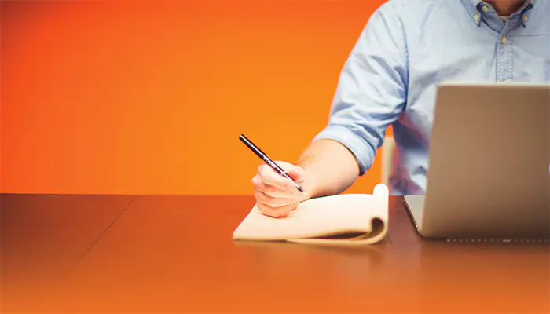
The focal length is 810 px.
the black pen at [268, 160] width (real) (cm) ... 1
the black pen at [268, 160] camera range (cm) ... 129
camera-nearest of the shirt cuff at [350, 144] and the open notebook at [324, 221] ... open notebook
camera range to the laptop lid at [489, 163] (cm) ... 105
